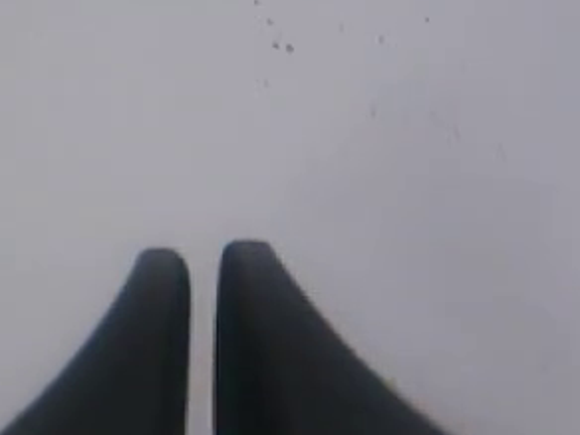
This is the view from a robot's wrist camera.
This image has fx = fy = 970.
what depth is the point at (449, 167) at 672 millimetres
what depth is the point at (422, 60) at 650 millimetres
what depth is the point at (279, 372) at 88 millimetres
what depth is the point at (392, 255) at 683 millimetres
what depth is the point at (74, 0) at 610 millimetres
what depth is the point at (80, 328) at 667 millimetres
